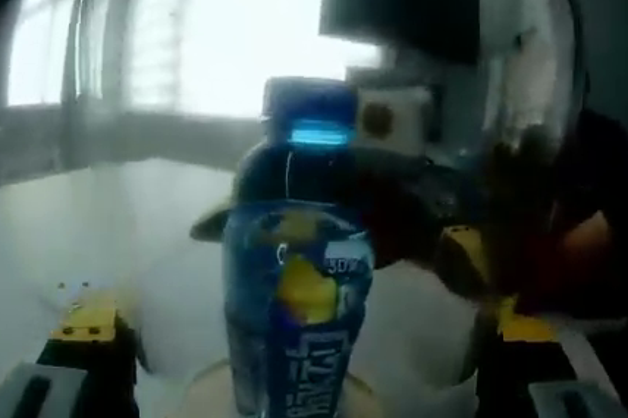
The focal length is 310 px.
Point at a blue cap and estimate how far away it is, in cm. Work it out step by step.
Position in the image: (292, 99)
Edge pixels: (264, 101), (357, 103)
Size in pixels = √((357 - 264)² + (103 - 101)²) = 93 px
Physical size ≈ 3.5 cm
Distance from the camera = focal length · physical size / size in pixels = 310 · 3.5 / 93 = 11.7 cm
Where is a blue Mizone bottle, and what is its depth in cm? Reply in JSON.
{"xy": [295, 242], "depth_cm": 10.9}
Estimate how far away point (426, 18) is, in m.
0.855
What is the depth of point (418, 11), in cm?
84.4
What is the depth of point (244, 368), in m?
0.127
